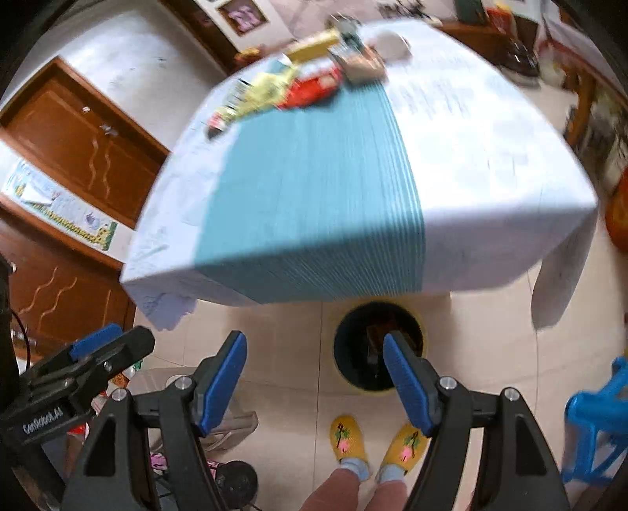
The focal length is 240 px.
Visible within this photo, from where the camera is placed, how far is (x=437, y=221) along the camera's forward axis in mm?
146

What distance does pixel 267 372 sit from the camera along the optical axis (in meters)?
0.85

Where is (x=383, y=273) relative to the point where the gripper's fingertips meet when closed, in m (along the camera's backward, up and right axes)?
(-0.082, 0.034, 0.061)

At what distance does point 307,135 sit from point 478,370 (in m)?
0.76

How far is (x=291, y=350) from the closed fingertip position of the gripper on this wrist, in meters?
0.77

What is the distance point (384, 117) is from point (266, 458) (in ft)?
3.49

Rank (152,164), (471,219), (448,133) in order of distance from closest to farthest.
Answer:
1. (471,219)
2. (448,133)
3. (152,164)

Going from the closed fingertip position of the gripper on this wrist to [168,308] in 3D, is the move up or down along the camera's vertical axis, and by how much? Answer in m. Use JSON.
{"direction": "down", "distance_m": 0.037}

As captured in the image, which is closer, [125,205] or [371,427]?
[371,427]

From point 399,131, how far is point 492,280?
0.18 metres

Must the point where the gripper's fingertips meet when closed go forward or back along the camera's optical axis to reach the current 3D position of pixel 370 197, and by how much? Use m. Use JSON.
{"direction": "forward", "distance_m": 0.041}

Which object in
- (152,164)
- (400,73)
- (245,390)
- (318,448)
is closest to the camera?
(400,73)

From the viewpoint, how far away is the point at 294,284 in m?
0.25

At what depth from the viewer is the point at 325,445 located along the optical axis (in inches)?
26.24

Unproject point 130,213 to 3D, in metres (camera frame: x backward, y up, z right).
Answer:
(-1.621, 0.502, -1.622)

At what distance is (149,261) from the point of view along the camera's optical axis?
0.28 m

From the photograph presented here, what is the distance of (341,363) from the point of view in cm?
56.1

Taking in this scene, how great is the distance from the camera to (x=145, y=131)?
59.86 inches

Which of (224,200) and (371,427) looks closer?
(224,200)

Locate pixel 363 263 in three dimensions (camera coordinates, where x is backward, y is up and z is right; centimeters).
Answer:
(-19.8, 0.6, 4.1)

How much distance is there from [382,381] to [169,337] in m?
1.18

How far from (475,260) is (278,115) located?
0.980 ft

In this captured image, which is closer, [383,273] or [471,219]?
[471,219]

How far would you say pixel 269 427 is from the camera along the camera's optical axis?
30.18 inches

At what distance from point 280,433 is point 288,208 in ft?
2.82

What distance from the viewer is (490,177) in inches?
5.27

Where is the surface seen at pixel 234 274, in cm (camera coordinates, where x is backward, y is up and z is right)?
(-23.3, -0.4, -8.1)
